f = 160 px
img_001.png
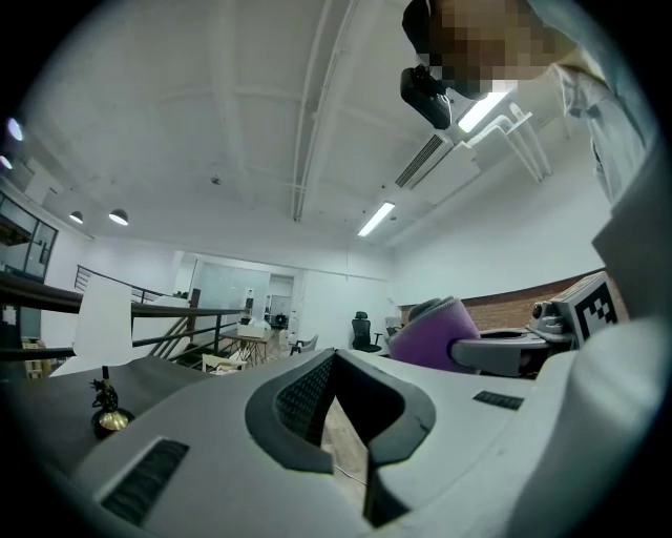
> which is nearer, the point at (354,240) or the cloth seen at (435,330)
the cloth seen at (435,330)
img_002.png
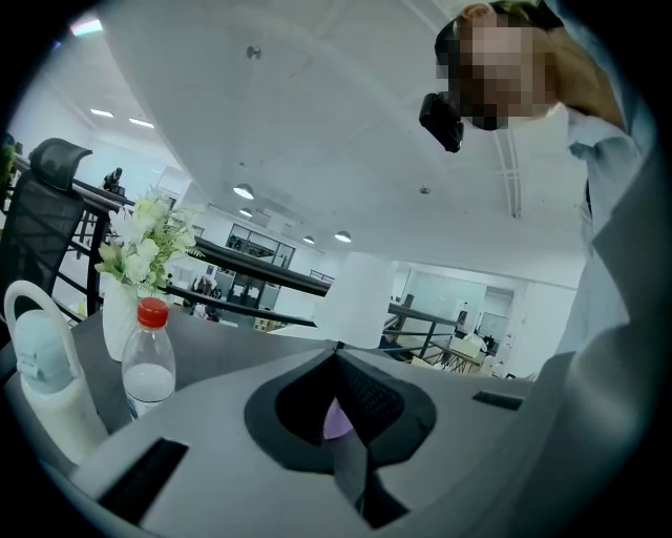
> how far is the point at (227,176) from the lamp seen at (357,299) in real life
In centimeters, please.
Approximately 614 cm.
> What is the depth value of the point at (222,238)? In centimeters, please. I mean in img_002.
Roughly 628 cm from the viewpoint.
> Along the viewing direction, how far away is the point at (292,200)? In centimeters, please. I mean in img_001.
Its depth is about 318 cm.
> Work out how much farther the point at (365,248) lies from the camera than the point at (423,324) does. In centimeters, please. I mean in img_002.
That's about 125 cm.
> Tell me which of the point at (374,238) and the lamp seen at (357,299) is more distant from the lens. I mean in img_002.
The point at (374,238) is farther.
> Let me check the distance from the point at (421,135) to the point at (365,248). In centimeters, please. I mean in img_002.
About 395 cm apart.
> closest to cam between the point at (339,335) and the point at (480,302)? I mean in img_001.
The point at (480,302) is in front.
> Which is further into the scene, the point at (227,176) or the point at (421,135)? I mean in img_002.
The point at (227,176) is deeper.
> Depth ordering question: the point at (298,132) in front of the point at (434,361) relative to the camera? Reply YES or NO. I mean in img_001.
NO.
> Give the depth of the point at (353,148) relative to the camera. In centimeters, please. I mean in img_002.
That's 269 cm.
